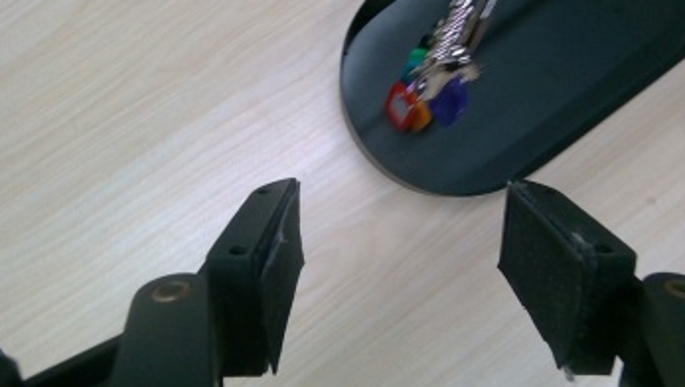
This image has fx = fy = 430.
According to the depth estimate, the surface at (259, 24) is 29.0 centimeters from the camera.
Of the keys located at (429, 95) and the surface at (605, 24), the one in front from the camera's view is the keys located at (429, 95).
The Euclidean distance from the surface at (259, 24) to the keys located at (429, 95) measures 14.1 centimeters.
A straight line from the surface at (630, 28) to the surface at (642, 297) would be 30.8 centimeters long.
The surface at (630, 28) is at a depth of 29.3 centimeters.
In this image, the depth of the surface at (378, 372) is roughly 28.1 centimeters.
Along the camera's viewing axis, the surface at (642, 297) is 6.6 centimeters out.
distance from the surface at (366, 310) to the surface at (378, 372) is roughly 4.0 centimeters
